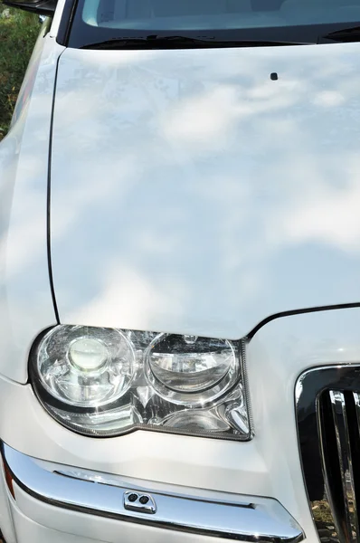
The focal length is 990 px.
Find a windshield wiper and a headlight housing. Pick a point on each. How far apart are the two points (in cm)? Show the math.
Windshield wiper: pixel (183, 42), depth: about 260.7 cm
Headlight housing: pixel (140, 383), depth: about 186.7 cm
Difference in the image plane: about 81.7 cm
Depth difference = 260.7 - 186.7 = 74.0 cm
Distance = sqrt(difference in the image plane^2 + depth difference^2) = sqrt(81.7^2 + 74.0^2) = 110.2 cm
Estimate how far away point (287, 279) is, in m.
1.841
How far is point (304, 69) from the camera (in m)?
2.474
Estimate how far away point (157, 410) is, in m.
1.864
